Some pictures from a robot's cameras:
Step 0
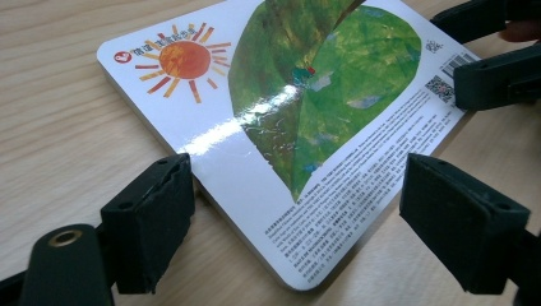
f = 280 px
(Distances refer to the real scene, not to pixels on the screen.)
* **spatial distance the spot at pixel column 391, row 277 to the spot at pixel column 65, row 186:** 13cm.
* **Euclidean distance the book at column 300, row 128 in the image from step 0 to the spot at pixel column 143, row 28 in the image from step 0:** 10cm.
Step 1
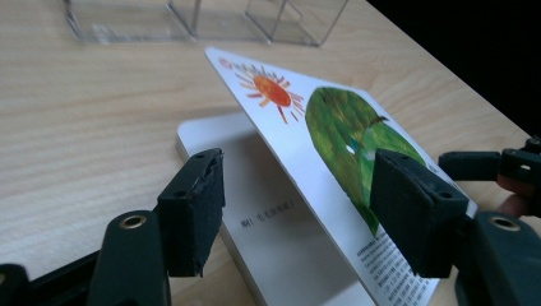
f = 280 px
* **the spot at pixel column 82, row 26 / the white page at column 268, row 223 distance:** 18cm.
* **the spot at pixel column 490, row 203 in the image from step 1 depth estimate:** 25cm.
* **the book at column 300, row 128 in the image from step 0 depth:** 12cm.
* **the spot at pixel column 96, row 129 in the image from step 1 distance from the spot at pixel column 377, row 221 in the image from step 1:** 14cm.
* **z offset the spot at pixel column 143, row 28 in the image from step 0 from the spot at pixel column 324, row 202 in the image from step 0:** 4cm.
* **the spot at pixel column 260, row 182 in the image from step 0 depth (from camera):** 10cm.
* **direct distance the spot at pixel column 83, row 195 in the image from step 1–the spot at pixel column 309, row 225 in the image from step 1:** 11cm.
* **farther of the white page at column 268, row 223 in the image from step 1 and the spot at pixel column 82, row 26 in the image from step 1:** The spot at pixel column 82, row 26 in the image from step 1.
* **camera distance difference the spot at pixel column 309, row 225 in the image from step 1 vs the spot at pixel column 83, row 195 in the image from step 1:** 3cm.
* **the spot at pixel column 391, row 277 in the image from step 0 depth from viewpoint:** 11cm.
